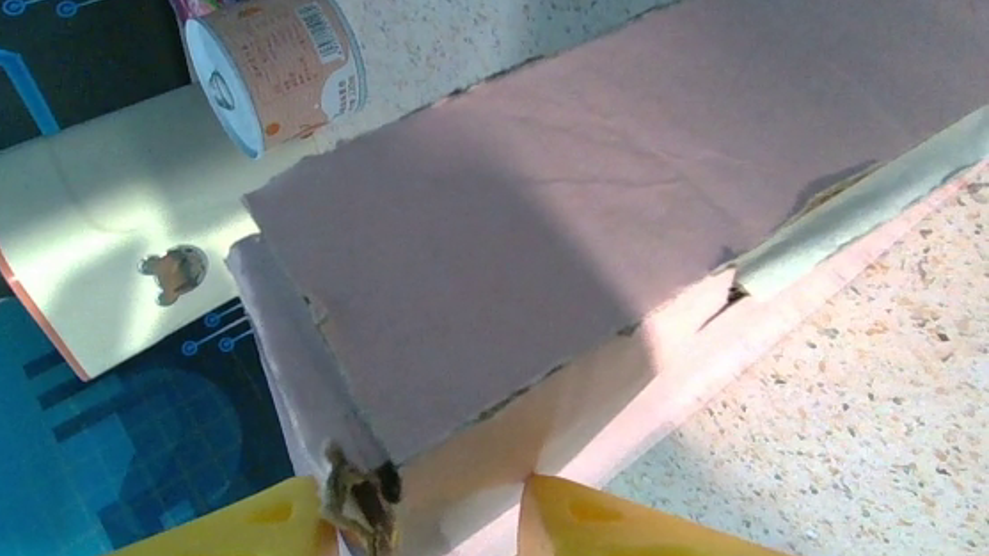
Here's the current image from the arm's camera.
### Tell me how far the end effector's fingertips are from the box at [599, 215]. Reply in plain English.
Distance from the claw tips to the box at [599, 215] is estimated at 0.049 m.

